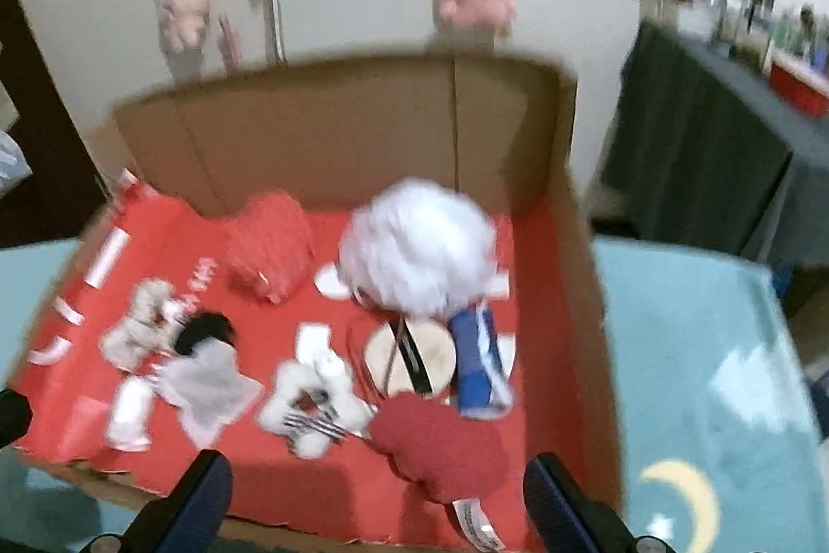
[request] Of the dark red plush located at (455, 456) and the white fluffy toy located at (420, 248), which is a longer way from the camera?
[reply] the white fluffy toy
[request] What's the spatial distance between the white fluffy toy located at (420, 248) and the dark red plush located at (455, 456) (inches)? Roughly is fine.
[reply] 5 inches
